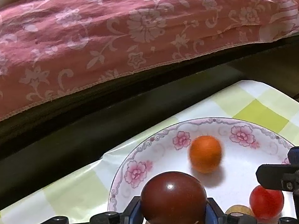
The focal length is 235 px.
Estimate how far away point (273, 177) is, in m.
0.149
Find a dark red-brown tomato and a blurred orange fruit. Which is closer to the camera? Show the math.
Dark red-brown tomato: at (173, 201), depth: about 12.4 cm
Blurred orange fruit: at (205, 153), depth: about 19.9 cm
Compare the depths: 12.4 < 19.9
Answer: dark red-brown tomato
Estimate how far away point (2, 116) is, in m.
0.172
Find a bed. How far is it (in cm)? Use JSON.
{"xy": [76, 33], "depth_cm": 18.0}
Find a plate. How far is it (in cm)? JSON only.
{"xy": [120, 178], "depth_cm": 19.2}
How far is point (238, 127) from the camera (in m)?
0.229
